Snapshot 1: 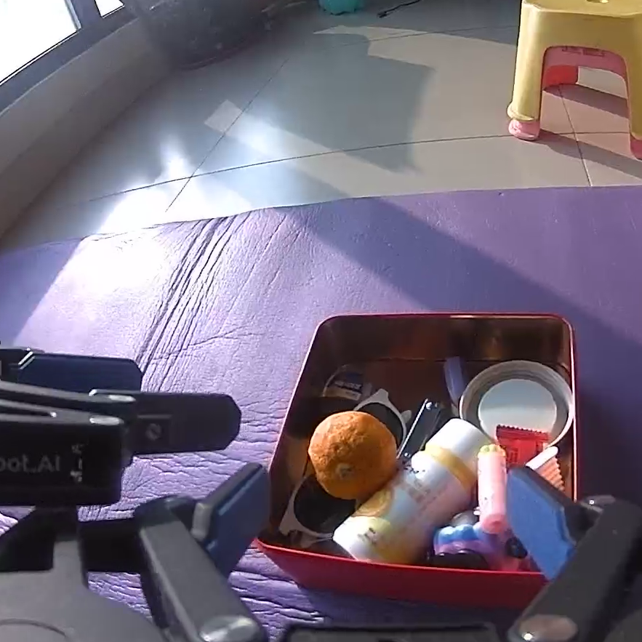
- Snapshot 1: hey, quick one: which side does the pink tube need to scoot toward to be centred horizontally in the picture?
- Left.
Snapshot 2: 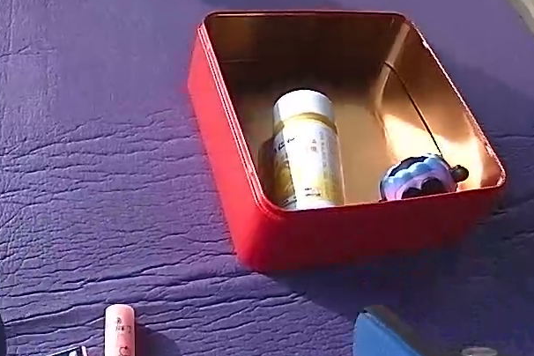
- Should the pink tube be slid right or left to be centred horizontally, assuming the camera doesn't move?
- Right.
